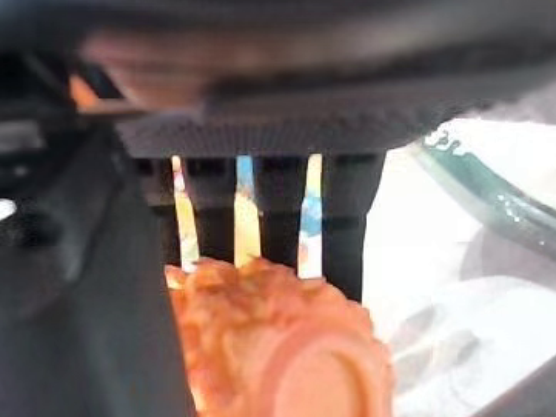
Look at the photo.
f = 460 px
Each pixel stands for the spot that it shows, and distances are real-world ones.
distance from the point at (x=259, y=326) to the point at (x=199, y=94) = 2 inches.
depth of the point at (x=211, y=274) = 4 inches.
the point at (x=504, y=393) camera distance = 10 inches.
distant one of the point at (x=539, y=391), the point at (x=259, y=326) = The point at (x=539, y=391).
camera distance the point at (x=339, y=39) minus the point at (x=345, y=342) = -2 inches.
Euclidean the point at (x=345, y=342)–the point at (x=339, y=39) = 3 inches.
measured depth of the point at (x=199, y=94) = 2 inches.
